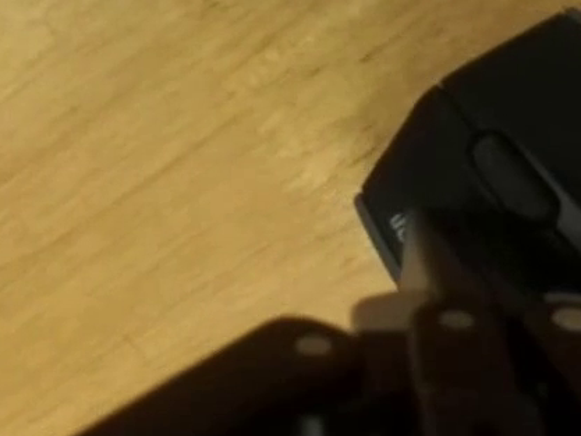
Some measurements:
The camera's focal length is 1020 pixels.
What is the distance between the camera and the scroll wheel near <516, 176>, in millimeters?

About 170 mm.

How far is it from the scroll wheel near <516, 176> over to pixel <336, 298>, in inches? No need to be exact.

Just about 2 in.

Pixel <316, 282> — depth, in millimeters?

It's roughly 212 mm from the lens.

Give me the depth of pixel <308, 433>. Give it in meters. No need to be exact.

Maybe 0.12 m.

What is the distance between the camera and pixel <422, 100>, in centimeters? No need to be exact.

The camera is 18 cm from pixel <422, 100>.

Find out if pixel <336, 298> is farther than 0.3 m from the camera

no

